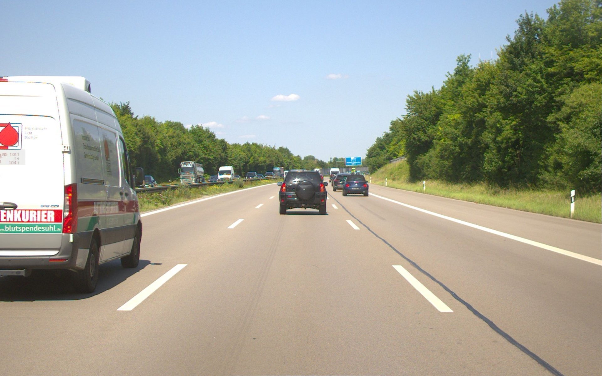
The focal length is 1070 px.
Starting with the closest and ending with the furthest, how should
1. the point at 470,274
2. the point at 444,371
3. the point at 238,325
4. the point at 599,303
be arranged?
the point at 444,371
the point at 238,325
the point at 599,303
the point at 470,274

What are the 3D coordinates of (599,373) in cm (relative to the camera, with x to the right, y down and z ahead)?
(232, 146, 833)

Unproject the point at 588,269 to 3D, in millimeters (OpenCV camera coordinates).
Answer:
(4721, 1387, 17482)

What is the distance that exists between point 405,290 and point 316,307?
2.28 m

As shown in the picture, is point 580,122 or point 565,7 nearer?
point 580,122

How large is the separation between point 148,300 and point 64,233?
1.81 meters

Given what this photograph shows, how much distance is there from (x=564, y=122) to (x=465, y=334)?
49.8m

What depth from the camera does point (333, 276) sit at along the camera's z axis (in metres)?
15.9

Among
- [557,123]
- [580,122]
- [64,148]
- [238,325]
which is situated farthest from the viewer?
[557,123]

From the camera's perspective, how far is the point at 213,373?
8.18 meters

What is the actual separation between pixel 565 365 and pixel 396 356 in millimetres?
1374

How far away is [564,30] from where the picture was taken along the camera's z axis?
5882 centimetres

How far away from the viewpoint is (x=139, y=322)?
1087 cm

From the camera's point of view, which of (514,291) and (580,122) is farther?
(580,122)

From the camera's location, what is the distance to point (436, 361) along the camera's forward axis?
8.72m

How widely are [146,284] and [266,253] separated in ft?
19.1

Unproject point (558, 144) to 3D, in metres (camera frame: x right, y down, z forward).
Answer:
(14.31, -2.18, 59.23)

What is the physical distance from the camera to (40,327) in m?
10.5

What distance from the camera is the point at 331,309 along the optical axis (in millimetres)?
12055

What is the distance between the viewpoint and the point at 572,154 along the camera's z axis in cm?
5002

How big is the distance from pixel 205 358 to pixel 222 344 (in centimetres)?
78

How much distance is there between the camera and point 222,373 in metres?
8.19

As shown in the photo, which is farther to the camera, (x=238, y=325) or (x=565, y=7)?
(x=565, y=7)
